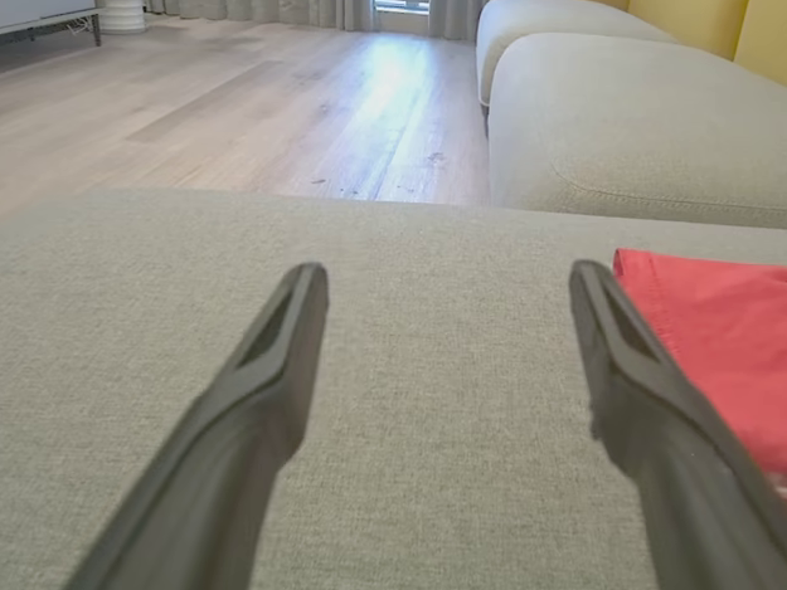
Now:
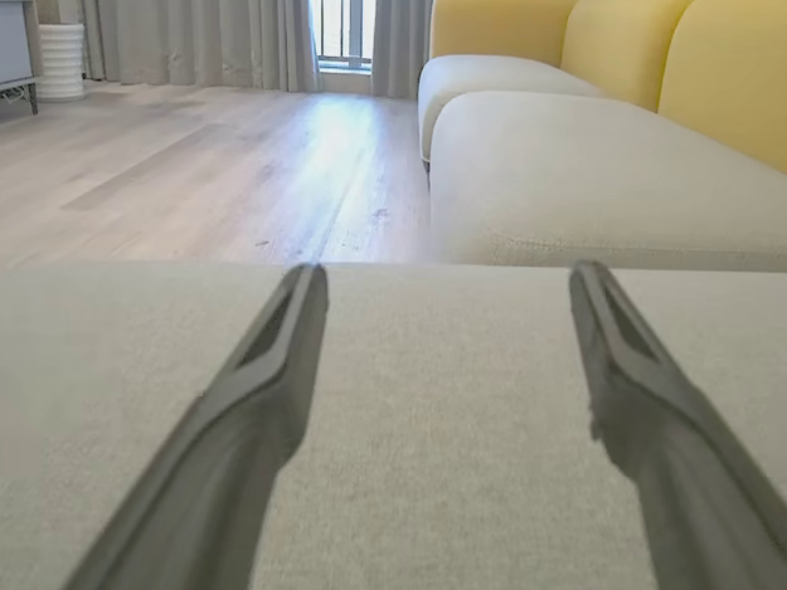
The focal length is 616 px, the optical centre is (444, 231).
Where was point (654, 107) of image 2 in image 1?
[730, 55]
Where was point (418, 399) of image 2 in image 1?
[503, 348]
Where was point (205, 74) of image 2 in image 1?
[263, 10]
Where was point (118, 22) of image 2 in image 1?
out of view
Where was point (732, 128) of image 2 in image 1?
out of view
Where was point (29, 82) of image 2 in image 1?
[92, 13]
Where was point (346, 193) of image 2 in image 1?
[402, 135]
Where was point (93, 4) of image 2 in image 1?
out of view
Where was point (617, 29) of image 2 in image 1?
out of view
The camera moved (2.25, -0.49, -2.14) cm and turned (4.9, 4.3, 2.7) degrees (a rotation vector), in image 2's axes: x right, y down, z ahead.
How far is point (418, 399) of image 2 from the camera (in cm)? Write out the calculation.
In image 1: (503, 348)
Lens distortion: small
Without the rotation = (503, 348) rotated by (-4.9, -4.3, -2.7) degrees = (464, 401)
Shift in x = 464 − 418 = 46 px
Pixels from centre = 464 − 444 = 20 px
Depth = (focal length × move right − pixels from centre × move ahead) ÷ shift = (616 × 2.25 − 20 × (-2.14)) ÷ 46 = (1386 − (-42.8)) ÷ 46 = 1428.8 ÷ 46 = 31.1 cm
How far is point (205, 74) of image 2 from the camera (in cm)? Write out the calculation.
In image 1: (263, 10)
Lens distortion: small
Without the rotation = (263, 10) rotated by (-4.9, -4.3, -2.7) degrees = (208, 73)
Shift in x = 208 − 205 = 3 px, too small to triangulate
Depth ≈ 371.9 cm
